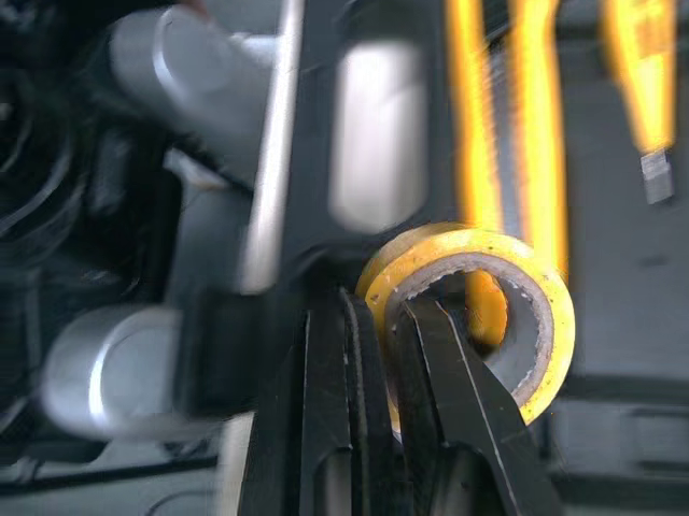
Q: Depth to the surface at [129, 355], please. Round it.
A: 11 inches.
Q: Give me the range from the camera to the surface at [528, 345]. Round it.
A: 4 inches.
Q: Depth of the surface at [412, 63] from the viewer? Round it.
A: 6 inches.
Q: What distance is the surface at [353, 340] from the camera at? Round it.
A: 3 inches.
Q: Find the distance between the surface at [534, 349] and the camera. Round it.
A: 4 inches.
Q: What's the 3D distance the surface at [129, 355] to the surface at [412, 63]? Round it.
A: 9 inches.
Q: Estimate the camera's range to the surface at [467, 49]. Round it.
A: 5 inches.
Q: In this picture, how far from the camera is the surface at [384, 91]? Round it.
A: 6 inches.
